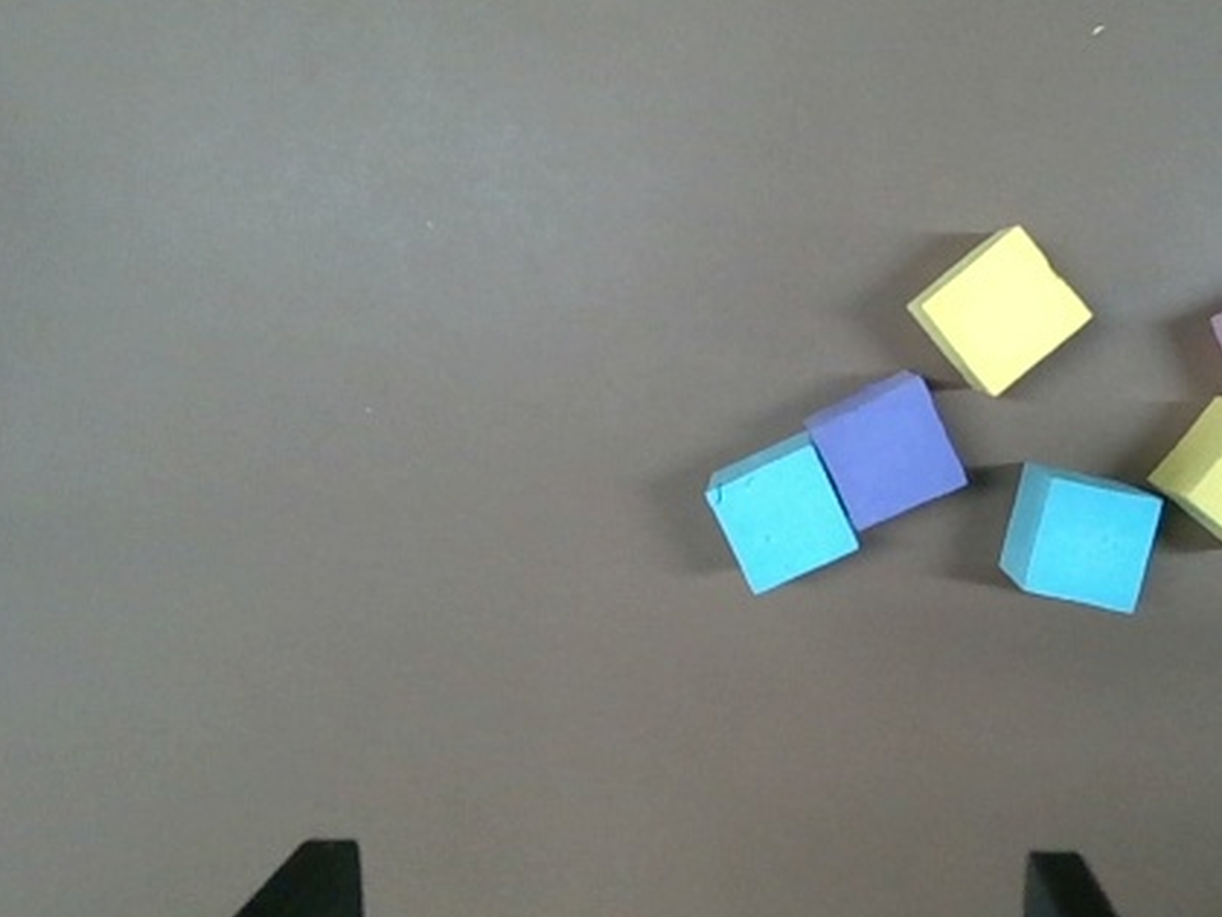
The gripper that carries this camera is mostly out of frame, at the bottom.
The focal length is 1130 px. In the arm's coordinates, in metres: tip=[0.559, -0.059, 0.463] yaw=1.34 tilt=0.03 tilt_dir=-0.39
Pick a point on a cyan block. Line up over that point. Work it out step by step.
Cyan block: pixel (778, 513)
Where the gripper would land: (750, 509)
Offset right in the picture ≈ 0.014 m
Offset up in the picture ≈ -0.003 m
Picture right, in the arm's axes = (cos(yaw), sin(yaw)) = (cos(1.34), sin(1.34)) = (0.229, 0.973)
Picture up, in the arm's axes = (-sin(yaw), cos(yaw)) = (-0.973, 0.229)
Move = offset right * picture right + offset up * picture up = 0.014 * (0.229, 0.973) + (-0.003) * (-0.973, 0.229) = (0.006, 0.013) m
Goal = tip + move = (0.559, -0.059) + (0.006, 0.013) = (0.565, -0.046) m
Length of the move = sqrt(0.006^2 + 0.013^2) = 0.014 m
Lined up already (within 0.02 m)? 0.014 < 0.02, so yes
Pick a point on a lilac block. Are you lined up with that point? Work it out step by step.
Lilac block: pixel (883, 441)
Where the gripper would land: (750, 509)
Offset right in the picture ≈ 0.067 m
Offset up in the picture ≈ 0.033 m
Picture right, in the arm's axes = (cos(yaw), sin(yaw)) = (cos(1.34), sin(1.34)) = (0.229, 0.973)
Picture up, in the arm's axes = (-sin(yaw), cos(yaw)) = (-0.973, 0.229)
Move = offset right * picture right + offset up * picture up = 0.067 * (0.229, 0.973) + 0.033 * (-0.973, 0.229) = (-0.017, 0.073) m
Goal = tip + move = (0.559, -0.059) + (-0.017, 0.073) = (0.542, 0.014) m
Length of the move = sqrt((-0.017)^2 + 0.073^2) = 0.075 m
Lined up (within 0.02 m)? 0.075 >= 0.02, so no
